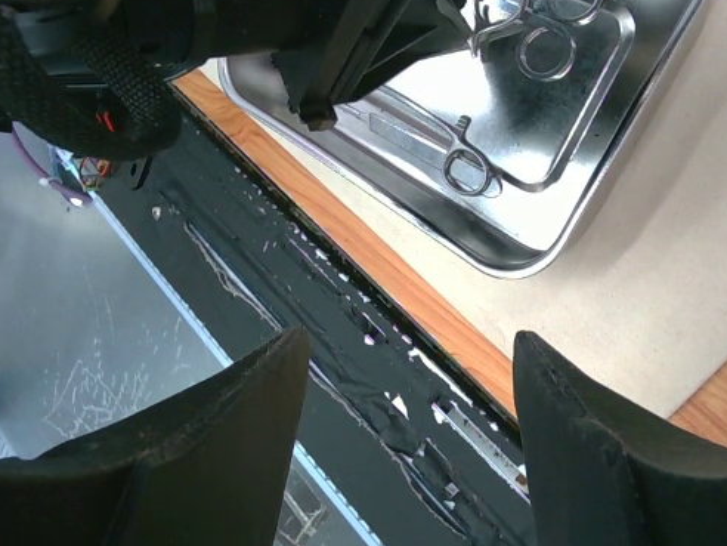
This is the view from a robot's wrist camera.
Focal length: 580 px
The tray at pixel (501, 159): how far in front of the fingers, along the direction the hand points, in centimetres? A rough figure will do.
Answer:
15 cm.
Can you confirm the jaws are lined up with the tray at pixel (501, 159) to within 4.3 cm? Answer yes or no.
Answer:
No.
